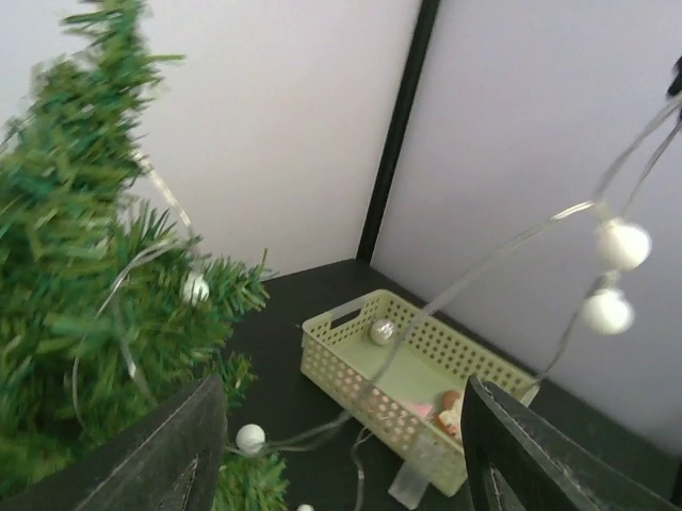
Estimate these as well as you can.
Operator: If the robot shifts sideways to the camera's right, does it go away from or toward the white bulb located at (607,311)?
Robot: toward
Operator: If this photo were printed on thin paper and held up to a light, would the white bulb look to the left or right of the tree when seen from the front?
Robot: right
Operator: If someone viewed this photo upside down, would the tree look lower than the white bulb to them?
Robot: no
